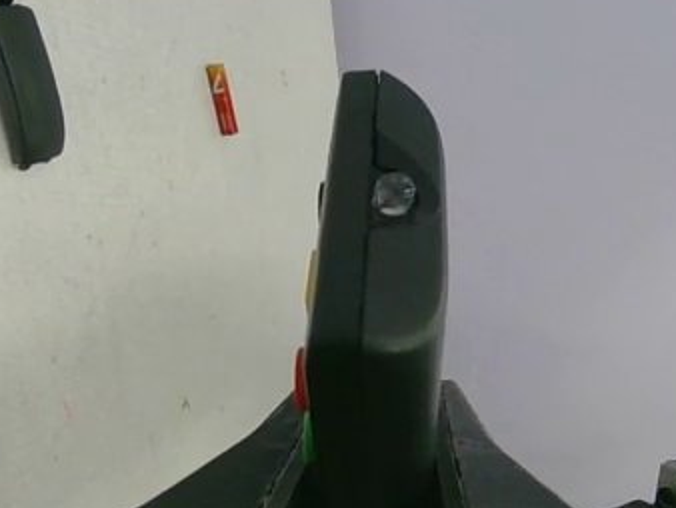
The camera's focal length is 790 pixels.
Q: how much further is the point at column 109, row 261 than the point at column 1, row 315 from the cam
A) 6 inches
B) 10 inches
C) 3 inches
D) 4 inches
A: C
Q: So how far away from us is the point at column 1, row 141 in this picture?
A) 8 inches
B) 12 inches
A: B
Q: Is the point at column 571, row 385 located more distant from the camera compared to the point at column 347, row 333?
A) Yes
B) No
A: A
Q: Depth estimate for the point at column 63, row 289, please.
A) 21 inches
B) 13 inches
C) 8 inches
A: B
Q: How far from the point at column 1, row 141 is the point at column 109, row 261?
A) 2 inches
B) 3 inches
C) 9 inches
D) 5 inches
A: B
